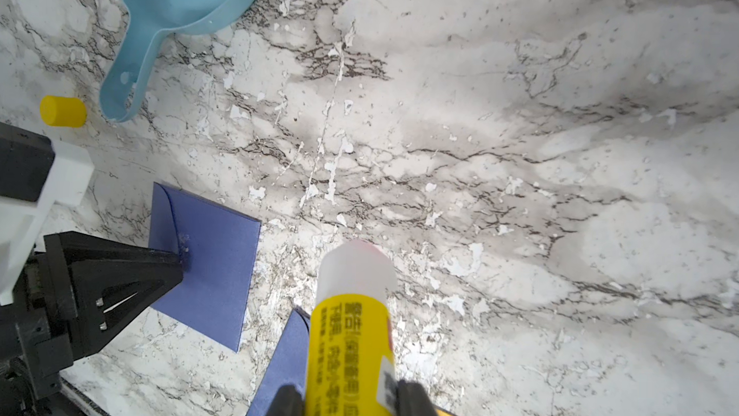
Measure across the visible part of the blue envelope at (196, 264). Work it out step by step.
Physical span ≈ 10.9 cm
Edge pixels: (185, 324), (208, 200)
Span in pixels = √((208 − 185)² + (324 − 200)²) = 126 px
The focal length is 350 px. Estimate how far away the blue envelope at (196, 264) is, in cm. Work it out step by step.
Depth = focal length × physical span / span in pixels = 350 × 10.9 / 126 = 30.3 cm
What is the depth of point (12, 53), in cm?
35.9
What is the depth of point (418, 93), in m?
0.223
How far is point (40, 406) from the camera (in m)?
0.389
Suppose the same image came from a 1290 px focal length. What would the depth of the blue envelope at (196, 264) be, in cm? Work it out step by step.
Depth = focal length × physical span / span in pixels = 1290 × 10.9 / 126 = 111.6 cm
